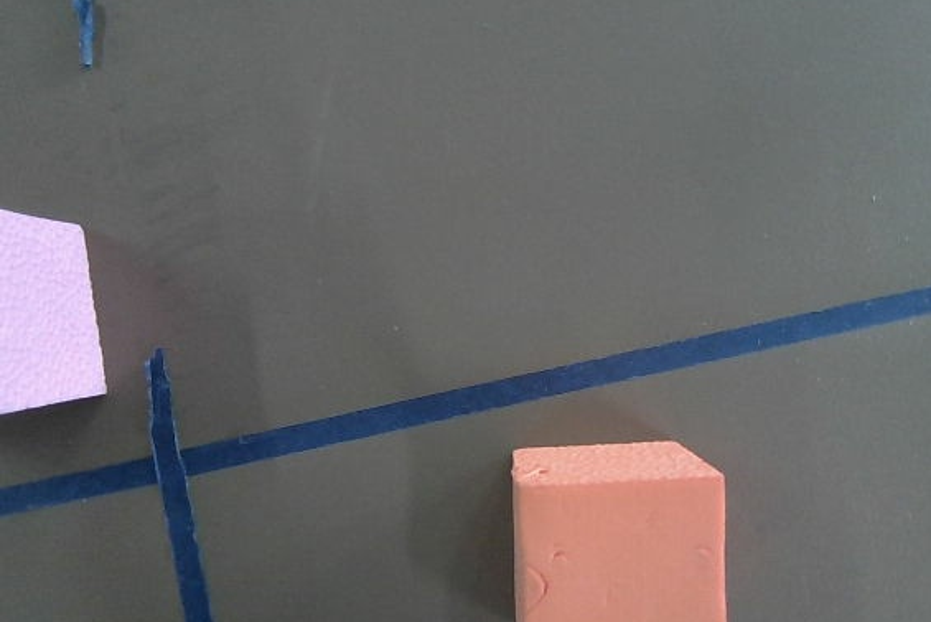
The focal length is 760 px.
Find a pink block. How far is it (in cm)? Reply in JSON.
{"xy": [50, 330], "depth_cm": 24.1}
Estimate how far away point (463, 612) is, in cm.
27.1
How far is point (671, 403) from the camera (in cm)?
27.8
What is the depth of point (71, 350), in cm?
25.1
